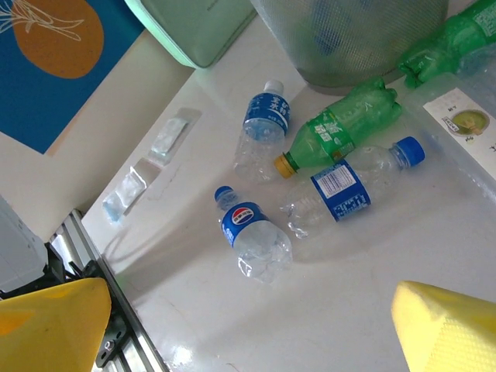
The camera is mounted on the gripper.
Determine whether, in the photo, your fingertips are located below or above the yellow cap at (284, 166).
below
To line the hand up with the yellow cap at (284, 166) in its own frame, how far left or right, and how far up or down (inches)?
right by 1.7 in / down by 3.1 in
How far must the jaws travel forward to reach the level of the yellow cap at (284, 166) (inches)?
roughly 11.2 in
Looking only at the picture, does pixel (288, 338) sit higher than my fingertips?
no
